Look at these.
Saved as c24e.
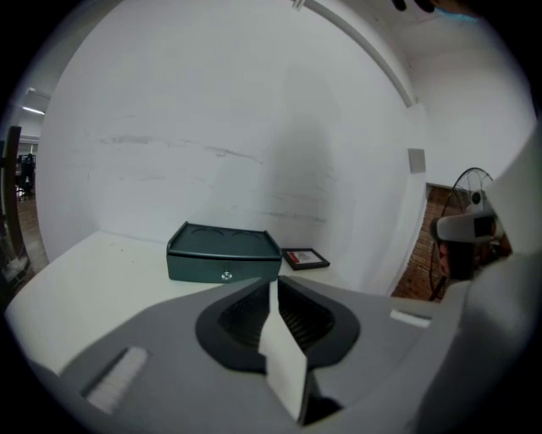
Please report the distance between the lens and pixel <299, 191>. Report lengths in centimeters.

42.0 centimeters

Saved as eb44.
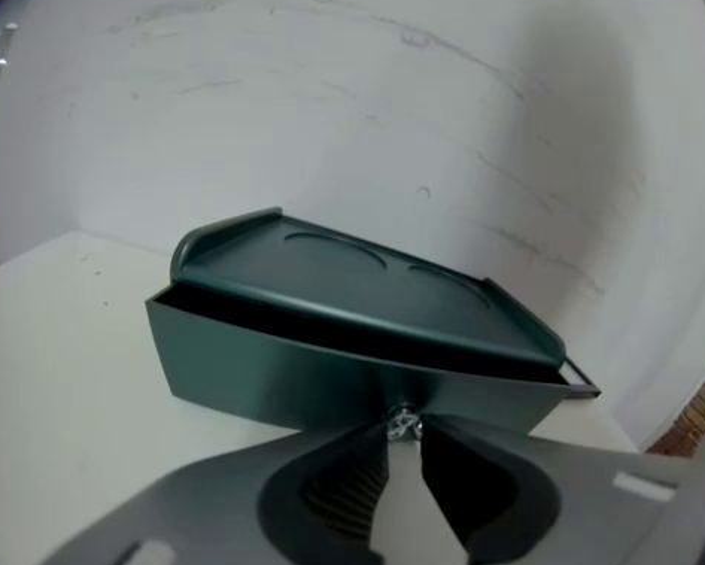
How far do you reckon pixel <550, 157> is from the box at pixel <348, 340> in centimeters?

28.7 centimeters

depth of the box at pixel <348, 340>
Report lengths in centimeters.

11.7 centimeters

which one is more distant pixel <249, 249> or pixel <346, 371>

Pixel <249, 249>

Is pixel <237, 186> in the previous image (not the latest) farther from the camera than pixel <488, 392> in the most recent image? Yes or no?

Yes

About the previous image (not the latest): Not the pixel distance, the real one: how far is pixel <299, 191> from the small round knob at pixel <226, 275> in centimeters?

32.9 centimeters

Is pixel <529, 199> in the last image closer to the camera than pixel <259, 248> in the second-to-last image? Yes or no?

Yes

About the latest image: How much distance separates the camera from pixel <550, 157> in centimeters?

17.9 centimeters

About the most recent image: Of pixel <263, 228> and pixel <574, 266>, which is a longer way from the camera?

Pixel <574, 266>

